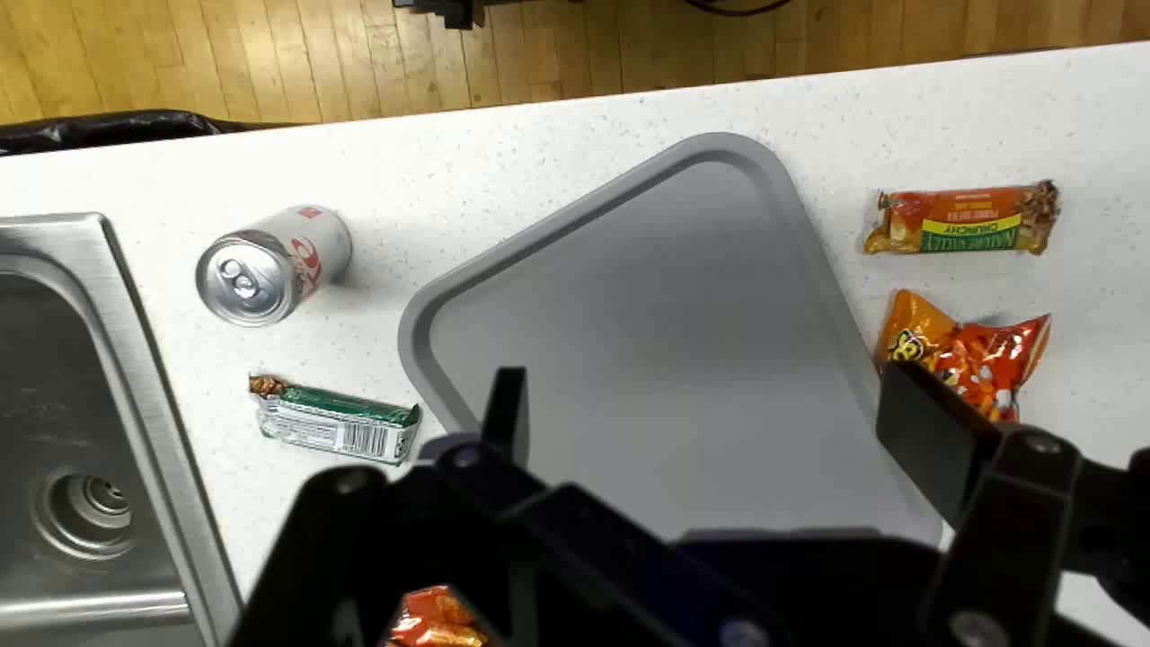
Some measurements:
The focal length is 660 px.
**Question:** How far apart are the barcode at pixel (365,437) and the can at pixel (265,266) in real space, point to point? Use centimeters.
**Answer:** Just about 17.6 cm.

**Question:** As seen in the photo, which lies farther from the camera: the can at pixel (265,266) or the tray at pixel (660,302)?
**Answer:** Probably the tray.

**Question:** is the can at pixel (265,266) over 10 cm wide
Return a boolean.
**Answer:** false

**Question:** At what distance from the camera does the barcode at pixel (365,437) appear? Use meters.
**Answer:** The depth is 0.498 m.

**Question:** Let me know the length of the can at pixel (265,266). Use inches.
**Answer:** I'd say 4.2 in.

